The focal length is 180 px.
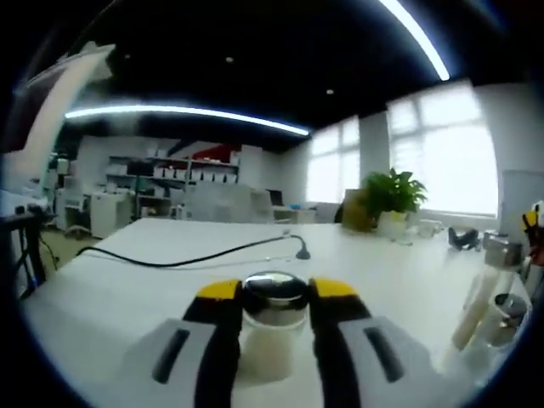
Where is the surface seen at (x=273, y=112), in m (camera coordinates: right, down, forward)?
(-0.060, -2.080, 3.764)

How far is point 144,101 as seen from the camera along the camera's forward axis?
2674mm

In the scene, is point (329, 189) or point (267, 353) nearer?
point (267, 353)

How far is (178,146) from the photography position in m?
4.459

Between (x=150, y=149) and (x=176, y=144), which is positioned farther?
(x=176, y=144)

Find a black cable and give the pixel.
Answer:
(196, 260)

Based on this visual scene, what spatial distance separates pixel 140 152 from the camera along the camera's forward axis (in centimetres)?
379.4

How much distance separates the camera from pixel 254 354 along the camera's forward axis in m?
0.119

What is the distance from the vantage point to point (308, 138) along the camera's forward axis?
14.935 ft

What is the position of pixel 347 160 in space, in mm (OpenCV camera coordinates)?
(1417, -831, 3260)

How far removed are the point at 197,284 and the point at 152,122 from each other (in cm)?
533.1

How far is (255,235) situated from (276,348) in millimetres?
562

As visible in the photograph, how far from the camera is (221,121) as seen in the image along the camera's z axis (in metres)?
4.288

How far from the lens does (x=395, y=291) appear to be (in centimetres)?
23.5

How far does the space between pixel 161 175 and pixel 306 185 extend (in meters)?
4.003

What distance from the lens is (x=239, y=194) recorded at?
1.394m

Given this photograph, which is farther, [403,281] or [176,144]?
[176,144]

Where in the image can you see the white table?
[127,289]

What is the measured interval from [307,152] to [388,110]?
2.525m

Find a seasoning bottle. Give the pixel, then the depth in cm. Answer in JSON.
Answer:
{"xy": [273, 336], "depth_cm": 14.8}

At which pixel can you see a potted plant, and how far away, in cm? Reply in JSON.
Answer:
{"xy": [389, 200], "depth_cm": 80.9}
